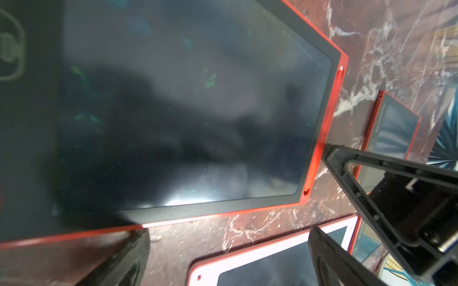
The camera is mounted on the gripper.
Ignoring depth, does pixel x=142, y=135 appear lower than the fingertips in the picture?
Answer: No.
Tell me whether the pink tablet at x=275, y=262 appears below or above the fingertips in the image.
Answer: Below.
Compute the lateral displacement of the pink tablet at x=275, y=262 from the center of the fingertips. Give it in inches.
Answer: 1.9 inches right.
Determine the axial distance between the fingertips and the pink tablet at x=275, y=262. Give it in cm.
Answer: ~3.4 centimeters.
